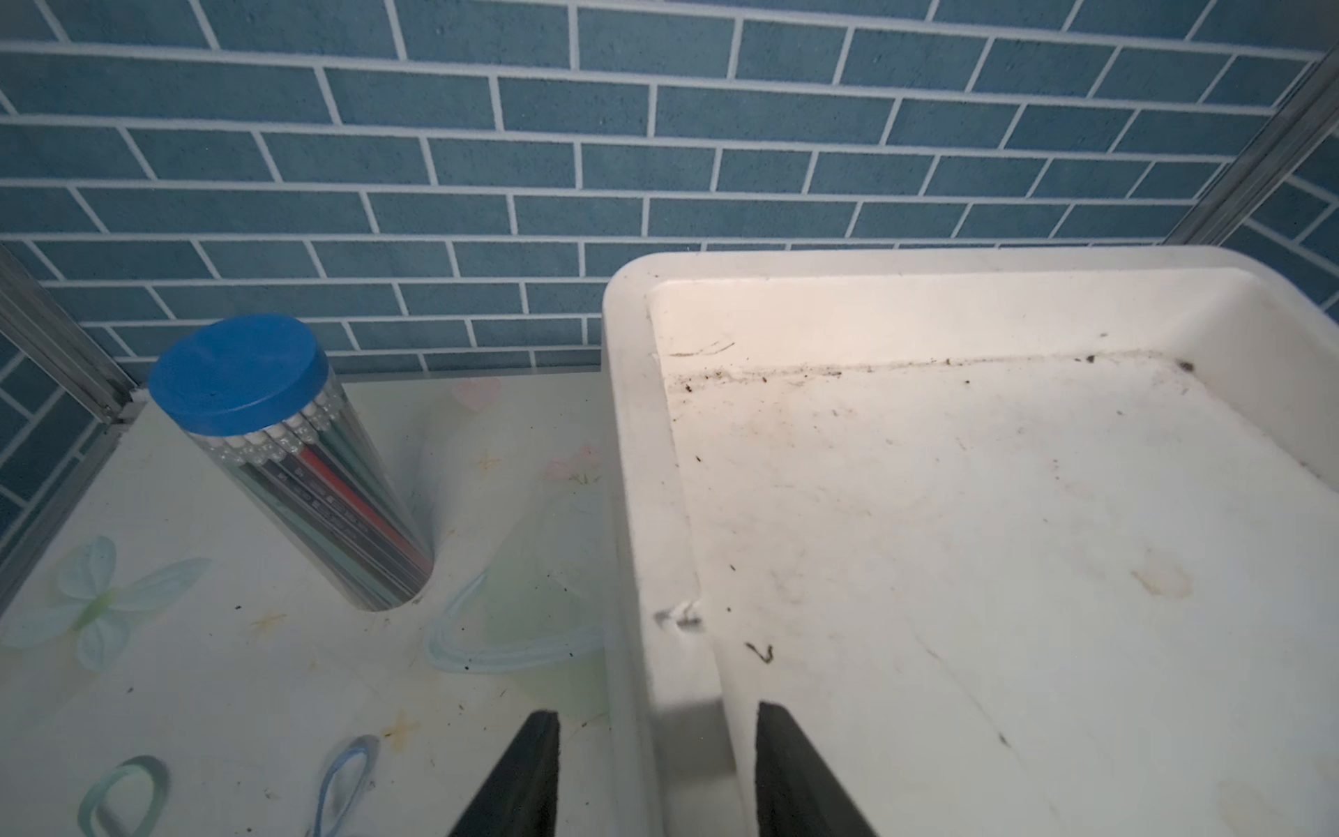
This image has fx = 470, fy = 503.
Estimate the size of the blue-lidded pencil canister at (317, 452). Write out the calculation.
Physical span ≈ 20.2 cm
Edge pixels: (198, 331), (431, 569)
Span in pixels = √((431 - 198)² + (569 - 331)²) = 333 px
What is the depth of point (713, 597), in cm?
12.1
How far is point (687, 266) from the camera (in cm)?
15.5
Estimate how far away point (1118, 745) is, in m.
0.108
